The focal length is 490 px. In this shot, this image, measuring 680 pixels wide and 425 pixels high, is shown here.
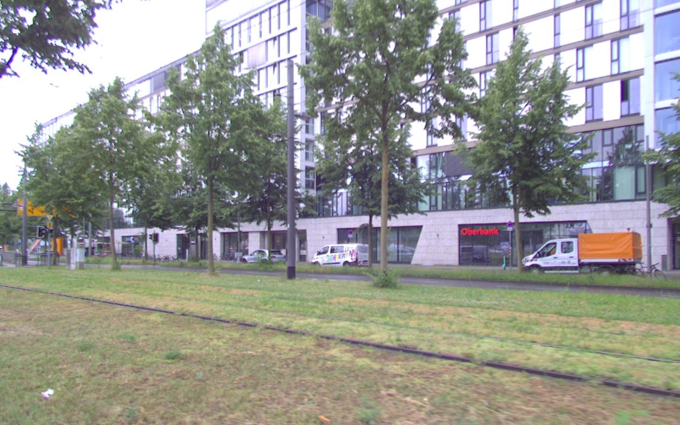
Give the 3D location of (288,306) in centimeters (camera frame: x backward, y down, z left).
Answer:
(-1129, 212, 118)

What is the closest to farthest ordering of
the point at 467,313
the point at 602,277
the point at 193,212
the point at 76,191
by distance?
1. the point at 467,313
2. the point at 602,277
3. the point at 76,191
4. the point at 193,212

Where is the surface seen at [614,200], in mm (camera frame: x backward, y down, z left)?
(-34597, -792, -19347)

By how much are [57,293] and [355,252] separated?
73.6 ft

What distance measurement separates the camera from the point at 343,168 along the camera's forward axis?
30.7 m

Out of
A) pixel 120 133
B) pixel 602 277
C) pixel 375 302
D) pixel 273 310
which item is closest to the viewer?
pixel 273 310

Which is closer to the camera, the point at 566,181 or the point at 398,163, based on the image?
the point at 566,181

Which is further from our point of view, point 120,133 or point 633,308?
point 120,133

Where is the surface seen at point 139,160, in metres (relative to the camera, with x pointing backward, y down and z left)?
(-30.27, -3.09, 12.28)

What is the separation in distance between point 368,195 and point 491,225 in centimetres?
1279

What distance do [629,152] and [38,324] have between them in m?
40.4

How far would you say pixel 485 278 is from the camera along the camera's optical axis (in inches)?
984

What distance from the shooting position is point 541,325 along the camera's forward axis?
8444mm

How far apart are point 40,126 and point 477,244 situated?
36.5m

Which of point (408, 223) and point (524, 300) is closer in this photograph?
point (524, 300)

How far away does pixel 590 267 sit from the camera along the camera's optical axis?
25274 millimetres

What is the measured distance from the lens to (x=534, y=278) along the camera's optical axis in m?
23.5

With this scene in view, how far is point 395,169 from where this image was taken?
33.4m

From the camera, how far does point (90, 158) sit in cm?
2877

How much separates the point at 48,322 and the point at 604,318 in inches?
420

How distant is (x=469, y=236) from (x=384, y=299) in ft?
97.7

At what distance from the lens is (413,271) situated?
2900 cm

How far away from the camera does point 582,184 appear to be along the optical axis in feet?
76.2
